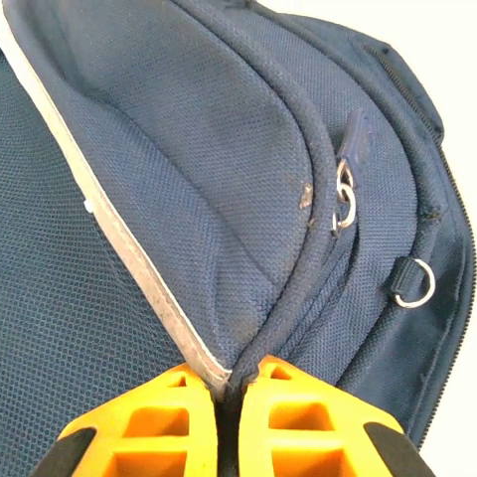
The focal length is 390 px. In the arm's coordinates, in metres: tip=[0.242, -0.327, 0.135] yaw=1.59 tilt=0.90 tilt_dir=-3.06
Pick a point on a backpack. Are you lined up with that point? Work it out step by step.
Backpack: pixel (156, 184)
Where the gripper would land if lowered straight down: (251, 405)
Gap right in the image ≈ -0.018 m
Gap up in the image ≈ 0.049 m
Image right, in the arm's axes = (cos(yaw), sin(yaw)) = (cos(1.59), sin(1.59)) = (-0.019, 1.000)
Image up, in the arm's axes = (-sin(yaw), cos(yaw)) = (-1.000, -0.019)
Move = gap right × image right + gap up × image up = -0.018 × (-0.019, 1.000) + 0.049 × (-1.000, -0.019) = (-0.049, -0.019) m
Goal = tip + move = (0.242, -0.327) + (-0.049, -0.019) = (0.193, -0.346) m
Length of the move = √((-0.049)² + (-0.019)²) = 0.053 m
Lined up (within 0.02 m)? 0.053 ≥ 0.02, so no
